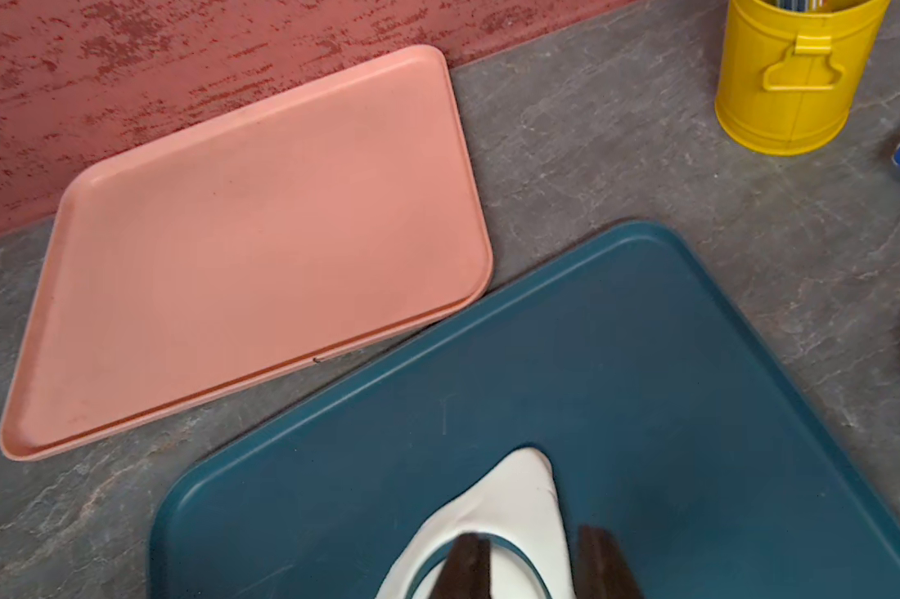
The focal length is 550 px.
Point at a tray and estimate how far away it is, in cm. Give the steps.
Pixel: (284, 232)
Edges: (29, 322), (470, 166)
Size in the image = sqrt((470 - 29)^2 + (322 - 166)^2) = 468 px
Real size: about 38.2 cm
Distance = focal length * real size / size in the image = 550 * 38.2 / 468 = 44.9 cm
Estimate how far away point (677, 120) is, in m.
0.43
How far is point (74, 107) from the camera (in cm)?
48.0
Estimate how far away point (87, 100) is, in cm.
47.8
